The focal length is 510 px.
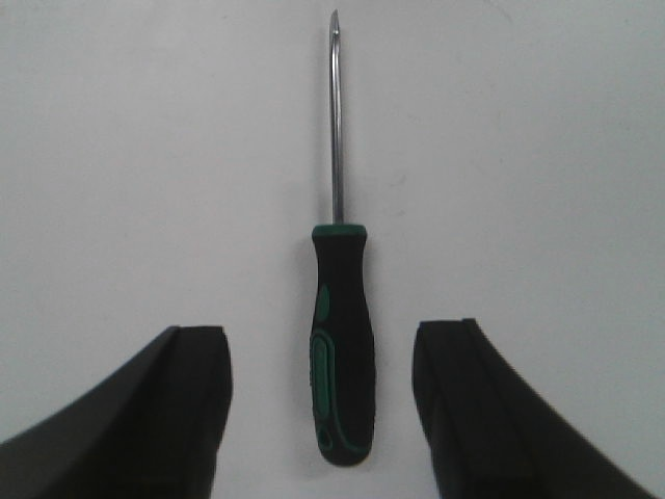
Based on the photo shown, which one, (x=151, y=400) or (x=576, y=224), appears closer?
(x=151, y=400)

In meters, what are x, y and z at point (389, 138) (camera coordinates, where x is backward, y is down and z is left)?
(-0.266, -0.045, -0.036)

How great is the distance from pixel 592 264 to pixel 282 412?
6.91 inches

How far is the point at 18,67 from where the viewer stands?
26.8 cm

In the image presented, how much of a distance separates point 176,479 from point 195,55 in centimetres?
23.8

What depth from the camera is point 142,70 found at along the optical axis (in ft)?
0.88

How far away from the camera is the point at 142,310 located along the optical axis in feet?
0.87

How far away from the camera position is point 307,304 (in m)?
0.26

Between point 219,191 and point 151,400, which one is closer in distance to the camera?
point 151,400

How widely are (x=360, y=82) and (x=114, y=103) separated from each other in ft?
0.42

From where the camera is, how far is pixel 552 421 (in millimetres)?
77

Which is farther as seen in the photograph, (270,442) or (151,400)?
(270,442)

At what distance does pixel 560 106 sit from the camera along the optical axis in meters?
0.27

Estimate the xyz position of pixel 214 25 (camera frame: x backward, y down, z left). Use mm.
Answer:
(-268, -104, 55)

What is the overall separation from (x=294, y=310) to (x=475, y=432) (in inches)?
7.47

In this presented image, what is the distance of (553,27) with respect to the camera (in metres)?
0.27

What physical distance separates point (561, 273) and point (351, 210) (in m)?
0.11

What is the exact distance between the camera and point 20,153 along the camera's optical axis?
267mm

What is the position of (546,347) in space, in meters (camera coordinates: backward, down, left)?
(-0.264, 0.062, -0.115)

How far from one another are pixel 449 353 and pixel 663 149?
0.24 metres

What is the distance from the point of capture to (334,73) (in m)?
0.27
